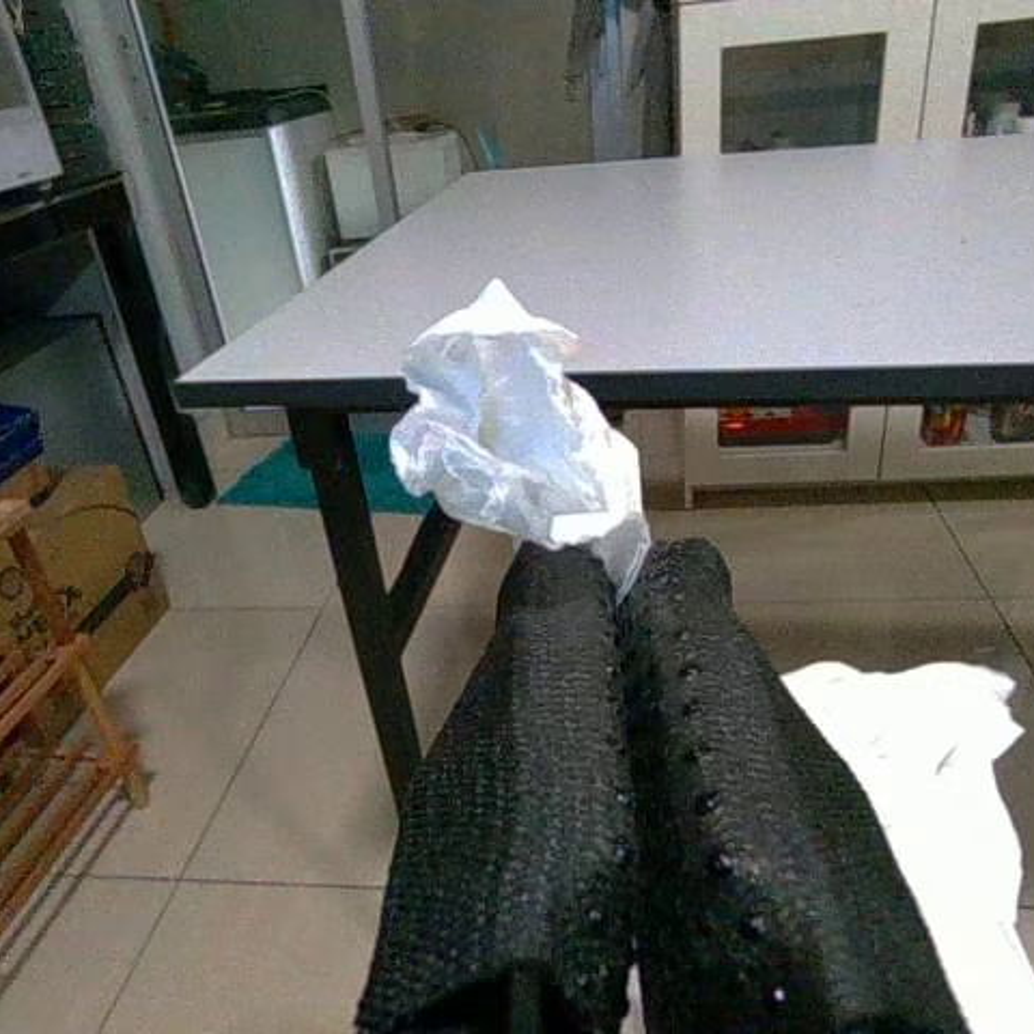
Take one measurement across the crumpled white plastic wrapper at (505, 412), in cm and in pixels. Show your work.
Physical size: about 3.1 cm
Edge pixels: (404, 366), (640, 475)
Size in pixels = sqrt((640 - 404)^2 + (475 - 366)^2) = 260 px
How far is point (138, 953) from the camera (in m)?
0.952
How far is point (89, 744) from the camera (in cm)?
120.5
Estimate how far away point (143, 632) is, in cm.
142.1
